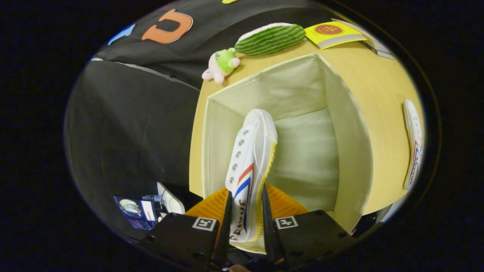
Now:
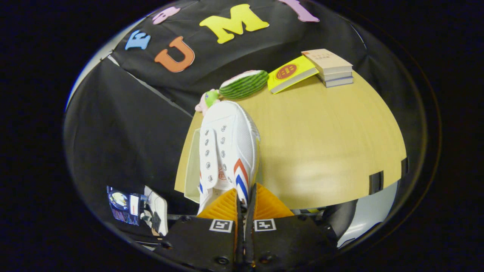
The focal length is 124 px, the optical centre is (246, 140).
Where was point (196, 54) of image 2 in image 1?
[194, 19]
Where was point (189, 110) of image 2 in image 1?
[194, 84]
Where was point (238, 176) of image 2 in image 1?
moved
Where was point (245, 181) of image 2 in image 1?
moved
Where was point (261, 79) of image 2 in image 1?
[299, 31]
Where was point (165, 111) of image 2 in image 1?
[164, 90]
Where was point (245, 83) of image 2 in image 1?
[280, 33]
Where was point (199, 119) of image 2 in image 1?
[209, 89]
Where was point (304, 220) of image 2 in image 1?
on the gripper
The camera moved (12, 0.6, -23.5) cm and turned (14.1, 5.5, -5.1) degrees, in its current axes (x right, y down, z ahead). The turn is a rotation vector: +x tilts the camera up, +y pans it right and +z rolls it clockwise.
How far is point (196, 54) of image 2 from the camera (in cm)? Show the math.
In image 1: (194, 19)
Lens distortion: too large to triangulate
Depth by eye ~ 63.5 cm
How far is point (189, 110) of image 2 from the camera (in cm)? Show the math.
In image 1: (194, 84)
Lens distortion: too large to triangulate
Depth by eye ~ 120.5 cm
